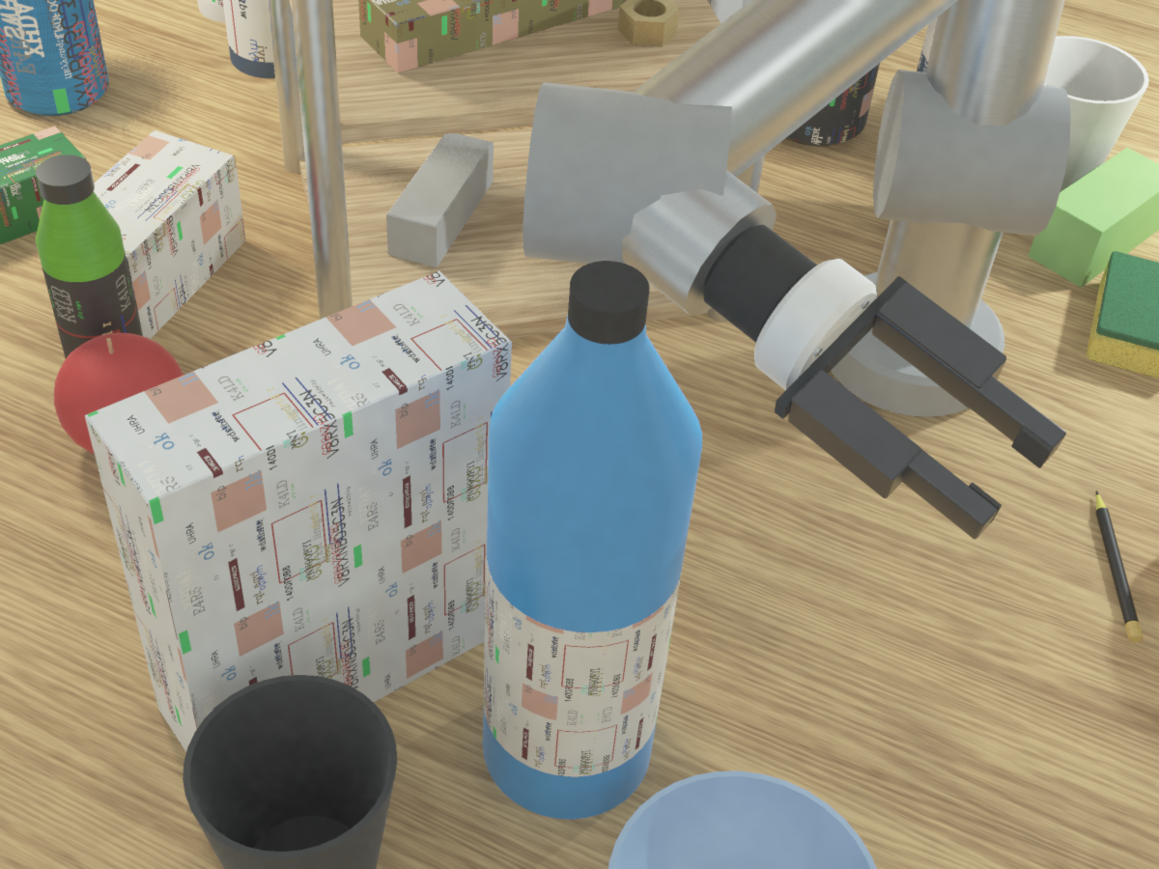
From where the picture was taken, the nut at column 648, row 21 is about 36 inches away.
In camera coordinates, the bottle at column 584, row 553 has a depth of 24 inches.
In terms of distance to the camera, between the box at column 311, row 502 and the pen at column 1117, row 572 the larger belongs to the pen.
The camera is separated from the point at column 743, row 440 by 37 inches.
